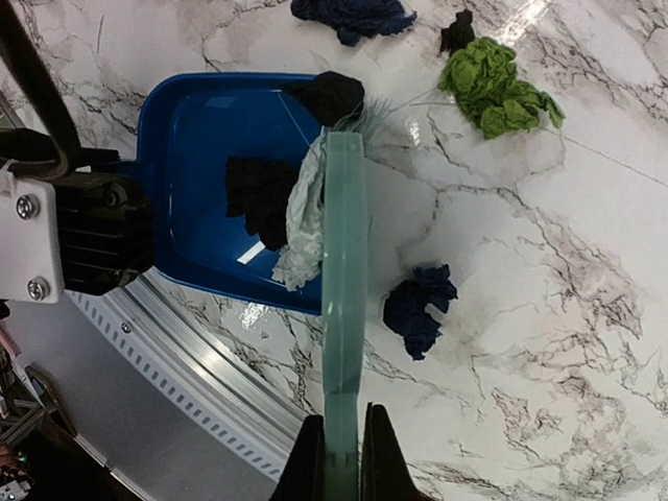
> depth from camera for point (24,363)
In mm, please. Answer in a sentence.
Point (24,363) sits 451 mm from the camera.
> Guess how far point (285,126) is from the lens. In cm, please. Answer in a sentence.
In this image, the depth of point (285,126) is roughly 17.1 cm.
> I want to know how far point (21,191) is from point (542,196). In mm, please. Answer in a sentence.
In the real scene, point (21,191) and point (542,196) are separated by 203 mm, point to point.
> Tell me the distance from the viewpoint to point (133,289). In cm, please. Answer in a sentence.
The z-distance from the camera to point (133,289) is 26.3 cm.
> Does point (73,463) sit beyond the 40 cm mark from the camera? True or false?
True.
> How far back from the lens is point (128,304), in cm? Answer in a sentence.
The estimated depth of point (128,304) from the camera is 27.1 cm.
